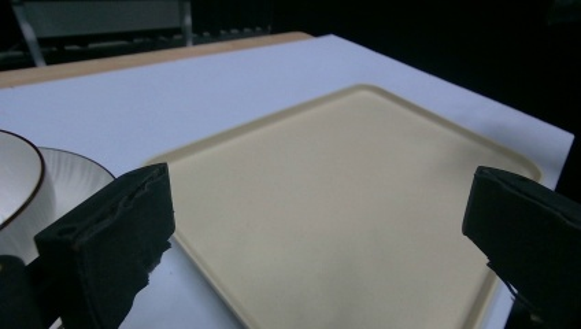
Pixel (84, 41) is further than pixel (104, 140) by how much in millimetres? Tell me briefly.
1473mm farther.
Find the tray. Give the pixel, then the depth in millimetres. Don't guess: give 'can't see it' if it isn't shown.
(329, 206), 261mm
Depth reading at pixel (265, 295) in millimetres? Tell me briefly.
It's 189mm away.
